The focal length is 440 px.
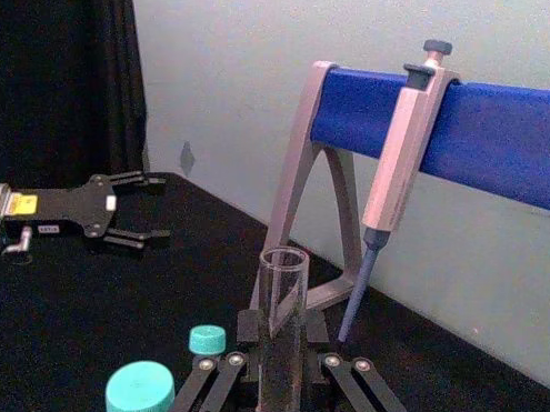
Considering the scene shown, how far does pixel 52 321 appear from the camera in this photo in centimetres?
45.9

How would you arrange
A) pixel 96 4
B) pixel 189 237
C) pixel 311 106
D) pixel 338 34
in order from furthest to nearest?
pixel 96 4 → pixel 189 237 → pixel 338 34 → pixel 311 106

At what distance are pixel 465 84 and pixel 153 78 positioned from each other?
0.785 m

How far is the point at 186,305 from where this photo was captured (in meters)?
0.500

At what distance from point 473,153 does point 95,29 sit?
903 mm

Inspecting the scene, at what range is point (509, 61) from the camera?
37.3cm

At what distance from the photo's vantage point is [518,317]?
42.4cm

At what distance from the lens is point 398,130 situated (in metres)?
0.302

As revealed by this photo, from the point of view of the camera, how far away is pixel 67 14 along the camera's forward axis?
888 mm

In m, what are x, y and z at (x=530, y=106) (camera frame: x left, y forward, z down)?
(-0.155, 0.267, -0.061)

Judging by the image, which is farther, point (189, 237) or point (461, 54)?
point (189, 237)

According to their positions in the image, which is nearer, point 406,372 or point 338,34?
point 406,372

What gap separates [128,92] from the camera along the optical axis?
0.982 m

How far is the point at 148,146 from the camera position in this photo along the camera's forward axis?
3.455 feet

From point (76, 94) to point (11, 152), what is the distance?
7.24 inches

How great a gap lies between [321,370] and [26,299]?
1.537ft

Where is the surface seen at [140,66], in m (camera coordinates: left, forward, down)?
(0.309, 0.978, -0.322)

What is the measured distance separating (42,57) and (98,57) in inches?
4.55

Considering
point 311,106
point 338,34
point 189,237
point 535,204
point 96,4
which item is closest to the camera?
point 535,204

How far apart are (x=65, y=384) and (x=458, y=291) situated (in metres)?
0.391

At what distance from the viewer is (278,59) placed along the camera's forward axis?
24.05 inches

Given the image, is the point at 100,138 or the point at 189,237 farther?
the point at 100,138

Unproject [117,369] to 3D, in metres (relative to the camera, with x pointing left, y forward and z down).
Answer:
(0.145, 0.402, 0.150)
